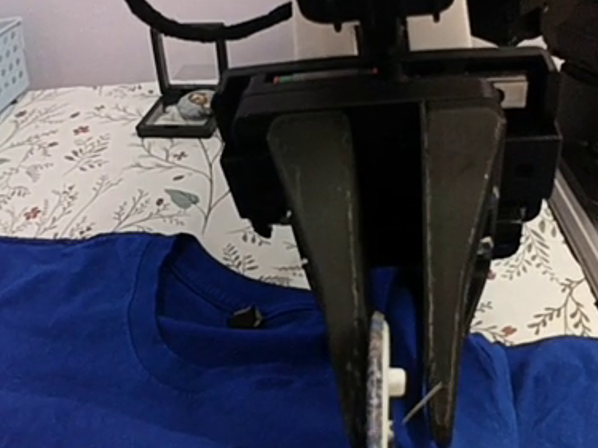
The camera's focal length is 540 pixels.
How far off is pixel x=96, y=174 from whoever took this picture? Answer in a sentence.

Pixel x=96, y=174 sits about 42.0 centimeters away.

How far is pixel x=268, y=292 from me, looking through this camera? Answer in a sentence.

The camera is 30.0 centimeters from pixel x=268, y=292.

How far away does pixel x=179, y=279 sit from the point where this was shot? Answer in a sentence.

It's 31.2 centimeters away.

Checking: how far is pixel x=42, y=321 from my camera right now? Tell me briefly.

About 28.9 centimeters from the camera.

Find the depth of pixel x=125, y=177. Tell me briefly.

Somewhere near 41.2 centimeters.

Judging by depth only, is pixel x=491, y=286 nearer to the viewer than pixel x=542, y=7?

Nope.

Report the point-to-point distance between pixel x=491, y=286 and pixel x=42, y=321. Tell me briefly.

26.0 centimeters

